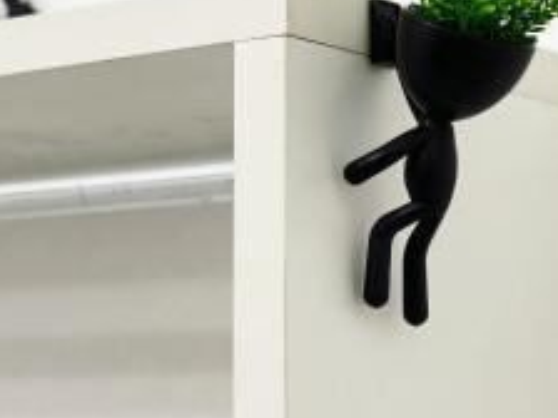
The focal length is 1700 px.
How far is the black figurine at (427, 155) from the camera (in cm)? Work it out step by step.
Opposite edges: (454, 28), (370, 307)
True span ≈ 12.2 cm
Span in pixels = sqrt((454 - 370)^2 + (307 - 28)^2) = 291 px
Depth = focal length * true span / span in pixels = 1700 * 12.2 / 291 = 71.3 cm
